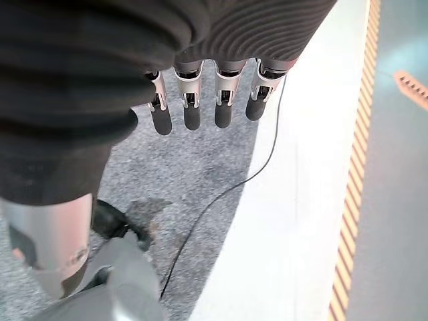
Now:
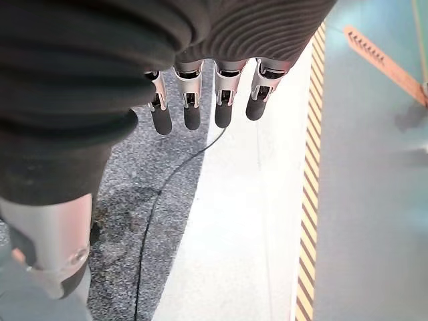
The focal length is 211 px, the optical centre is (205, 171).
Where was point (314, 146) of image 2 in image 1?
[356, 189]
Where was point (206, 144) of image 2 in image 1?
[247, 177]
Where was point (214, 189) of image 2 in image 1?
[250, 219]
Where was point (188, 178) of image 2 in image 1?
[227, 206]
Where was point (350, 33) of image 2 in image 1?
[401, 78]
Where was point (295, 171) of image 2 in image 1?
[333, 212]
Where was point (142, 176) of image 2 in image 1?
[189, 199]
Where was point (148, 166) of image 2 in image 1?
[196, 191]
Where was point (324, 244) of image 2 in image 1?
[357, 292]
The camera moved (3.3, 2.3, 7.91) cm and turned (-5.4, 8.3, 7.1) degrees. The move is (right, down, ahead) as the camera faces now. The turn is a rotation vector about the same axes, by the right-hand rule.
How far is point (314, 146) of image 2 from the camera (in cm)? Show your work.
Match in image 1: (356, 189)
Lens distortion: small
With the camera's turn undone = (356, 189) rotated by (5.4, -8.3, -7.1) degrees = (314, 153)
Disparity in y = 153 − 146 = 7 px, too small to triangulate
Depth ≈ 94.9 cm
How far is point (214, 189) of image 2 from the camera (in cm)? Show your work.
Match in image 1: (250, 219)
Lens distortion: small
With the camera's turn undone = (250, 219) rotated by (5.4, -8.3, -7.1) degrees = (223, 194)
Disparity in x = 223 − 214 = 9 px, too small to triangulate
Depth ≈ 66.7 cm
